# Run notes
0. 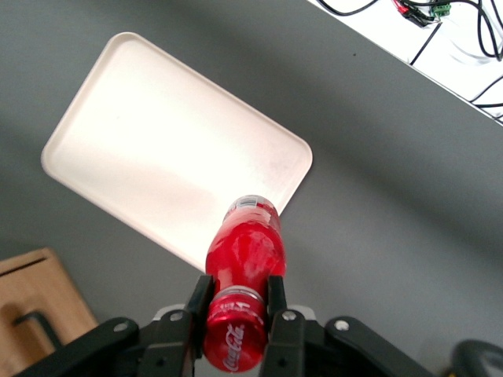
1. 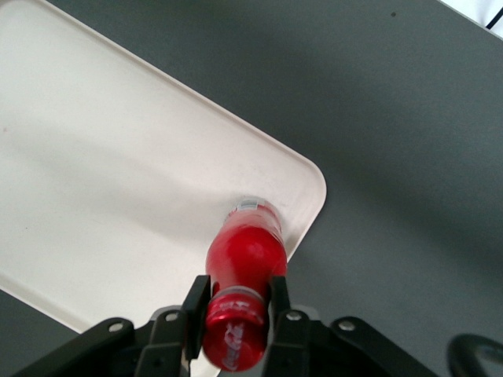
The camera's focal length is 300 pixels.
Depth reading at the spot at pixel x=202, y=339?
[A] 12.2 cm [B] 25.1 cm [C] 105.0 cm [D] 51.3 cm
[A] 12.2 cm
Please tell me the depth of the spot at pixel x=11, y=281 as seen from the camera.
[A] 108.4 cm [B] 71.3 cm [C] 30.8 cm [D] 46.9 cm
[C] 30.8 cm
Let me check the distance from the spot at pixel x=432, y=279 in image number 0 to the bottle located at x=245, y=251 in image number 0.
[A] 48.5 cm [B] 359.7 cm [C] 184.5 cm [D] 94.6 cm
[A] 48.5 cm
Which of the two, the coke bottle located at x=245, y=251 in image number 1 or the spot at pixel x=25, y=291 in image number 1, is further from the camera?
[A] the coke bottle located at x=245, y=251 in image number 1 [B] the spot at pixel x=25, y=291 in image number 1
[B] the spot at pixel x=25, y=291 in image number 1
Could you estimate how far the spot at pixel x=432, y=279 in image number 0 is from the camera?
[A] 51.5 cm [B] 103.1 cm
[A] 51.5 cm
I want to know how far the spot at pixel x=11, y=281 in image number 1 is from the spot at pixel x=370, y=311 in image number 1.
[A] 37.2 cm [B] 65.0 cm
[A] 37.2 cm
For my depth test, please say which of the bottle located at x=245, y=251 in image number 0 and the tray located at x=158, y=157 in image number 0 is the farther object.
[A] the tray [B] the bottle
[A] the tray
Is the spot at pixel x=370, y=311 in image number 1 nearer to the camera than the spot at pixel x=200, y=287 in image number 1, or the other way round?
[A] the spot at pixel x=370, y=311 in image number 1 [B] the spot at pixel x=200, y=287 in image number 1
[B] the spot at pixel x=200, y=287 in image number 1
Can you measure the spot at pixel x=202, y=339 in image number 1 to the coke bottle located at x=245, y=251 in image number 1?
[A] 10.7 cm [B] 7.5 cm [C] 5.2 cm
[C] 5.2 cm
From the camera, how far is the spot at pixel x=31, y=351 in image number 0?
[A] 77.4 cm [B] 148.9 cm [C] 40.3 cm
[C] 40.3 cm
